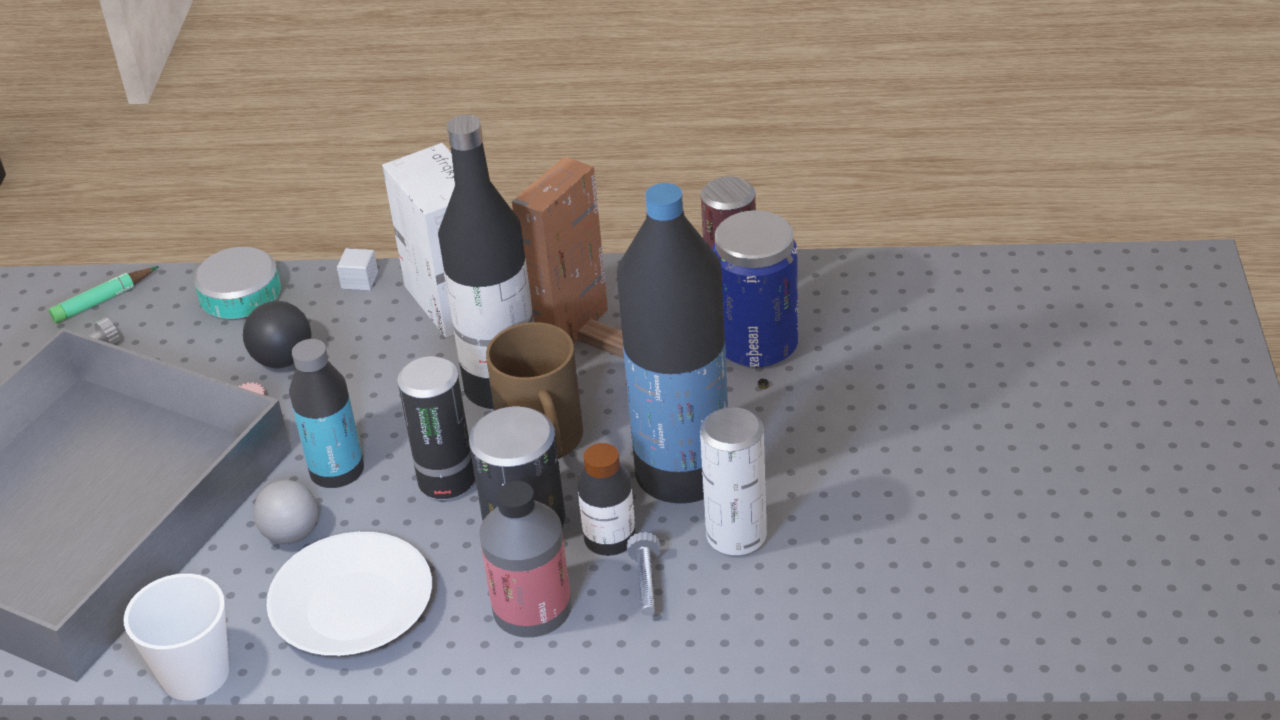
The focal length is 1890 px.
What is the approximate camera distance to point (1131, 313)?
1860 mm

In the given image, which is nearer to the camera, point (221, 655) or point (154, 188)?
point (221, 655)

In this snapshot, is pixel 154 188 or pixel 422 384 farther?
pixel 154 188

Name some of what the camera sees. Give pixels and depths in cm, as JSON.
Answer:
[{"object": "bolt", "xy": [645, 555], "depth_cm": 162.9}, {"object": "ball", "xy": [275, 333], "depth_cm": 183.5}]

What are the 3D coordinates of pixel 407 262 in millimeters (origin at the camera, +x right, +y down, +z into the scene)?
(-236, -99, 1921)

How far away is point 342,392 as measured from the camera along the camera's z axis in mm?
1690

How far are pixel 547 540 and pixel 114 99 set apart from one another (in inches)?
91.29

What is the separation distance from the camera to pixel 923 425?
1758 mm

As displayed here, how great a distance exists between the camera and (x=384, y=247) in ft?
10.379

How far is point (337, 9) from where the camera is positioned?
148.51 inches

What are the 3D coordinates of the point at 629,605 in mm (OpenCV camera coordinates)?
(-9, 209, 1613)

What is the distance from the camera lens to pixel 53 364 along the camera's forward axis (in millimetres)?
1844

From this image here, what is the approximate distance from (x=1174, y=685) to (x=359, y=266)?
0.910m

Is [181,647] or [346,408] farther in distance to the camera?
[346,408]

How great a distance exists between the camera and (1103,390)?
1778 millimetres

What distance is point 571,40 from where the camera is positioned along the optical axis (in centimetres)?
362.5

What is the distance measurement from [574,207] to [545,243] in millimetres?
49

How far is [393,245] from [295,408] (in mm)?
1496
